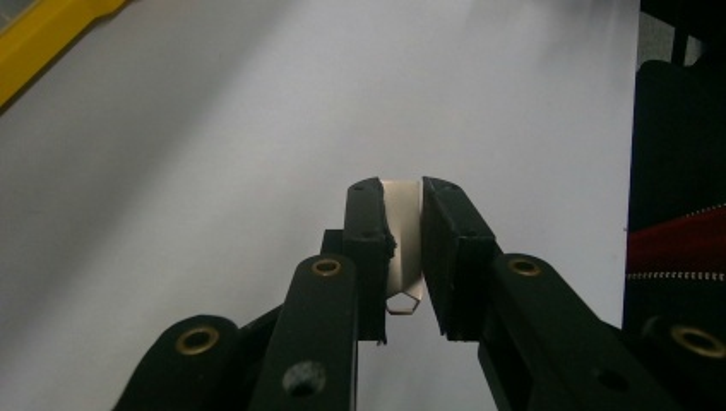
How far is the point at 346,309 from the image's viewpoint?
0.063m

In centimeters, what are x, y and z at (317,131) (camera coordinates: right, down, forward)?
(-2.4, -4.0, 19.7)

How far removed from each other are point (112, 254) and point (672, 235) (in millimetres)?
282

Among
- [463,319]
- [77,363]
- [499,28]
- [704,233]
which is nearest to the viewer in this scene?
[463,319]

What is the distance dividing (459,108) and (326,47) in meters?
0.087

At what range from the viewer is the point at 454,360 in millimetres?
163

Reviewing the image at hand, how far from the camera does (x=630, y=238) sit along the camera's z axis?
0.709 feet

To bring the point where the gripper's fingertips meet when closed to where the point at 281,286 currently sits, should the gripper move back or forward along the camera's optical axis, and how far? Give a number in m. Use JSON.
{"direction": "forward", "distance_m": 0.051}

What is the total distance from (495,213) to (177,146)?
16.4cm

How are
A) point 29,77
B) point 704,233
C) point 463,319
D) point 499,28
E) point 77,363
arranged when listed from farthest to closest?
point 499,28
point 704,233
point 29,77
point 77,363
point 463,319

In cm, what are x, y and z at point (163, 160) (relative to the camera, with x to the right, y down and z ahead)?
(-9.5, -2.2, 17.6)

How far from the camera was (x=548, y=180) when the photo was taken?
0.688 ft

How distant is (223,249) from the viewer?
16.4 centimetres

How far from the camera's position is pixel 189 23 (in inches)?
8.30

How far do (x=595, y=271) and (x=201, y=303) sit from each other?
192 millimetres

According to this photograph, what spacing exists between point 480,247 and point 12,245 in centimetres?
18.2

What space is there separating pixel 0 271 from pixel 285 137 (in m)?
0.128

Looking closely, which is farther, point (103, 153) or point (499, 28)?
point (499, 28)

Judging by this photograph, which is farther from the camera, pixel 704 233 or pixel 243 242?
pixel 704 233

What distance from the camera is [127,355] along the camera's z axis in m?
0.142

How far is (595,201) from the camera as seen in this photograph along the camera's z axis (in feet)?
0.688

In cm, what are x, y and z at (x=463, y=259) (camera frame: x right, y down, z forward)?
(2.1, 1.1, 7.8)

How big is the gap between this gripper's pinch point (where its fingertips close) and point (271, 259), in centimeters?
7.8

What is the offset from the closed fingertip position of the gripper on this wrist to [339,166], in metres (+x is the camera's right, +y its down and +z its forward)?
(-0.022, -0.022, 0.079)

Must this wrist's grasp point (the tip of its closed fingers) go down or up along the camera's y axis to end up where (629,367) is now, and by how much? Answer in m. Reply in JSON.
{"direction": "down", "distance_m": 0.020}

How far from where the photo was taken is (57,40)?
17.6cm
